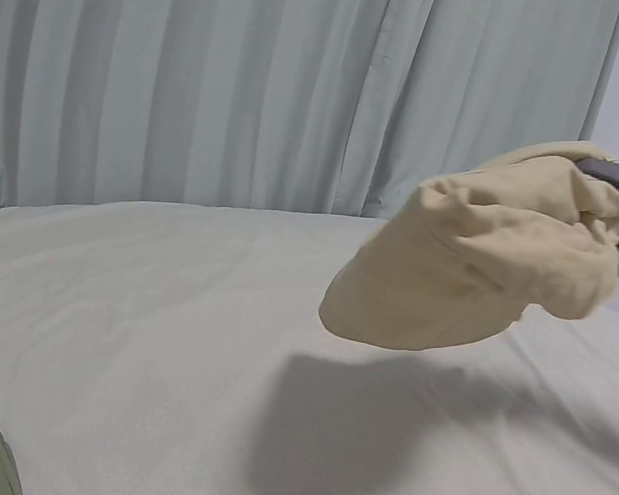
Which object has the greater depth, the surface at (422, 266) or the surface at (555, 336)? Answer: surface at (555, 336)
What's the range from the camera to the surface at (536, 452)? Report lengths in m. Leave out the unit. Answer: 0.27
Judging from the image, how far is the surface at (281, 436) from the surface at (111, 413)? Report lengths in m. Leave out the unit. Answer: 0.14
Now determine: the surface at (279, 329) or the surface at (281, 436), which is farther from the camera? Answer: surface at (279, 329)
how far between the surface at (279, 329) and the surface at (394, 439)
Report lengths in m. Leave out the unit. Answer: 0.21
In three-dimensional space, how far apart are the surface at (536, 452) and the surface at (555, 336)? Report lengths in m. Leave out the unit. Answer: 0.37
